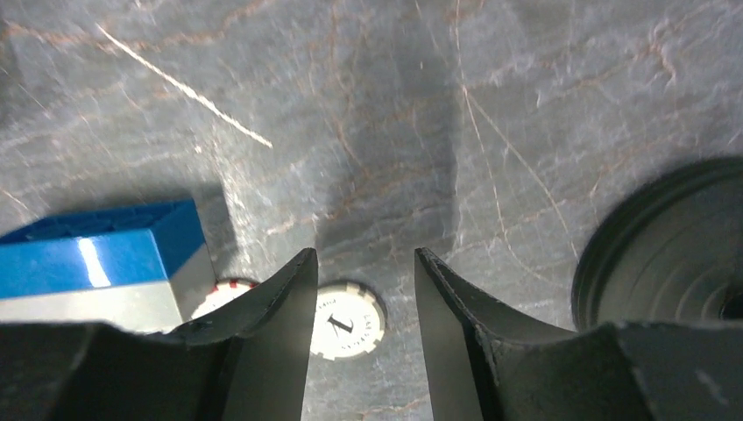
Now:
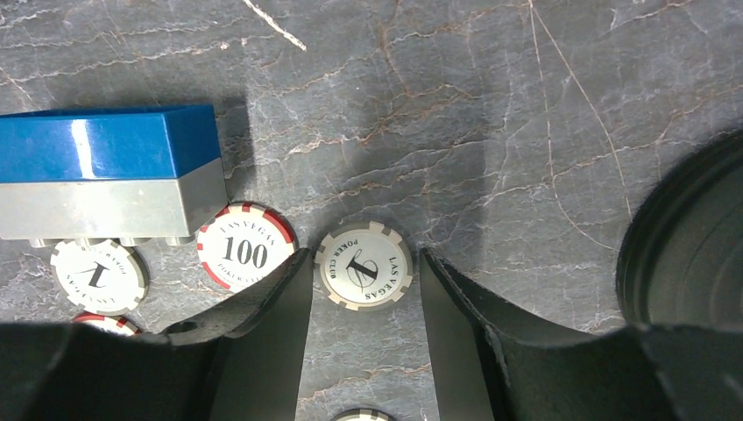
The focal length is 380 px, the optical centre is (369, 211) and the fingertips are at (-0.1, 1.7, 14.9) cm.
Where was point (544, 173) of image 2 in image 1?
[496, 229]
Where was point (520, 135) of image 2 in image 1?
[471, 199]
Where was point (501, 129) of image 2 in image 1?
[453, 196]
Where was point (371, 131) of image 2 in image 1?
[338, 208]
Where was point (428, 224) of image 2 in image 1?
[398, 281]
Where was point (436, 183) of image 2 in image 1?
[402, 247]
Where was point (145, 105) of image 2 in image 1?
[133, 205]
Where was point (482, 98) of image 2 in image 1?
[433, 172]
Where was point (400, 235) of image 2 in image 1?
[374, 294]
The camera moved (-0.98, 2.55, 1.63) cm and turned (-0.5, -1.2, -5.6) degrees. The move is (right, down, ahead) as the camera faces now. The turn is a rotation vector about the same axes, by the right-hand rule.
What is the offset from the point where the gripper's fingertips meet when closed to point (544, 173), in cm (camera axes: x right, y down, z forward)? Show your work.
Match in image 1: (496, 229)
Lens distortion: small
Without the rotation = (496, 229) rotated by (0.5, 1.2, 5.6) degrees = (503, 239)
Disparity in y = 239 - 173 = 66 px
Pixels from centre = 239 - 211 = 28 px
Depth = (focal length · move down - pixels from centre · move ahead) / disparity = (380 · 2.55 - 28 · 1.63) / 66 = (969 - 45.64) / 66 = 923.36 / 66 = 14.0 cm
Right of the camera = (x - centre x) · depth / focal length = (544 - 369) · 14.0 / 380 = 6.4 cm
Down from the camera = (y - centre y) · depth / focal length = (173 - 211) · 14.0 / 380 = -1.4 cm
Offset = (right, down, depth) - fingertips = (6.4, -1.4, 14.0) - (-0.1, 1.7, 14.9) = (6.5, -3.1, -0.9) cm
Between the fingers? no
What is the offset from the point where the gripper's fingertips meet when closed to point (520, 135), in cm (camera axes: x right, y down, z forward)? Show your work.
Match in image 1: (471, 199)
Lens distortion: small
Without the rotation = (471, 199) rotated by (0.5, 1.2, 5.6) degrees = (480, 206)
Disparity in y = 206 - 135 = 71 px
Pixels from centre = 206 - 211 = -5 px
Depth = (focal length · move down - pixels from centre · move ahead) / disparity = (380 · 2.55 - (-5) · 1.63) / 71 = (969 - (-8.15)) / 71 = 977.15 / 71 = 13.8 cm
Right of the camera = (x - centre x) · depth / focal length = (520 - 369) · 13.8 / 380 = 5.5 cm
Down from the camera = (y - centre y) · depth / focal length = (135 - 211) · 13.8 / 380 = -2.8 cm
Offset = (right, down, depth) - fingertips = (5.5, -2.8, 13.8) - (-0.1, 1.7, 14.9) = (5.6, -4.5, -1.1) cm
Between the fingers? no
